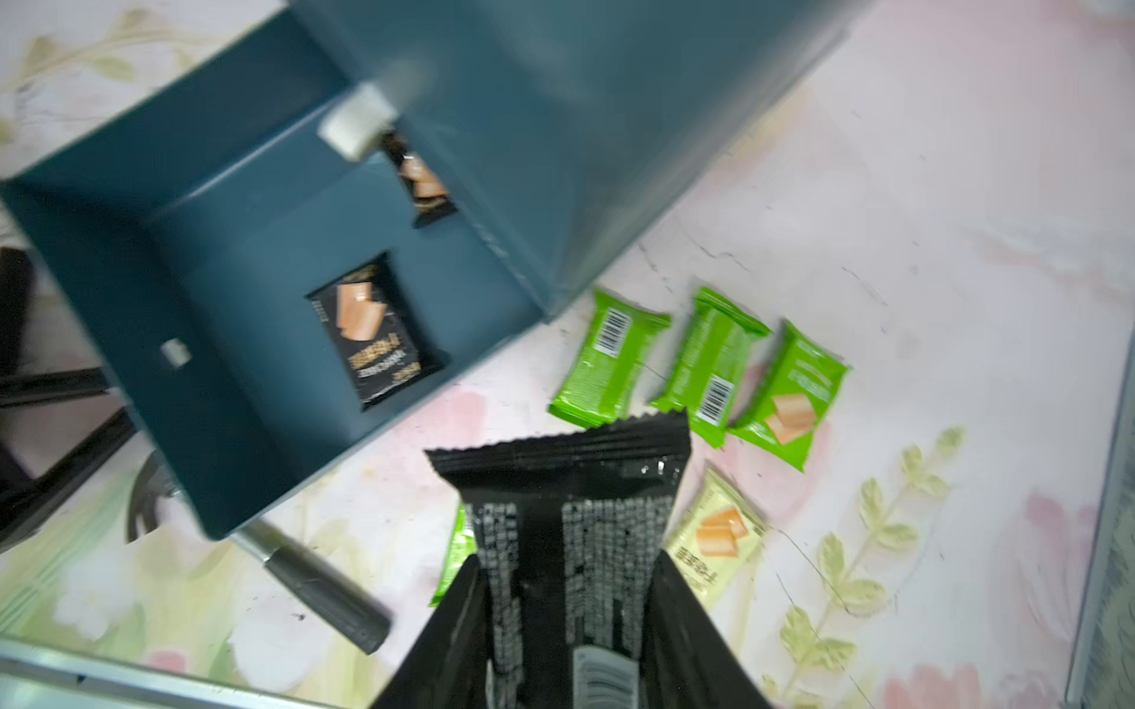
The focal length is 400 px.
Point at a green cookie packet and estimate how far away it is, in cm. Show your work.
Pixel: (798, 390)
Endpoints: (766, 449), (819, 347)
Size in the image = √((819 − 766)² + (449 − 347)²) = 115 px
Physical size ≈ 6.9 cm
Depth = focal length × physical size / size in the image = 400 × 6.9 / 115 = 24.0 cm
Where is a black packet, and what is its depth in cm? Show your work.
Pixel: (388, 355)
Endpoints: (347, 273), (403, 386)
Size in the image = √((403 − 347)² + (386 − 273)²) = 126 px
Physical size ≈ 6.9 cm
Depth = focal length × physical size / size in the image = 400 × 6.9 / 126 = 21.9 cm
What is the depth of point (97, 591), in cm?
23.8
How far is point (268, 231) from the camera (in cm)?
24.6
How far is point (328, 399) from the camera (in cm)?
24.7
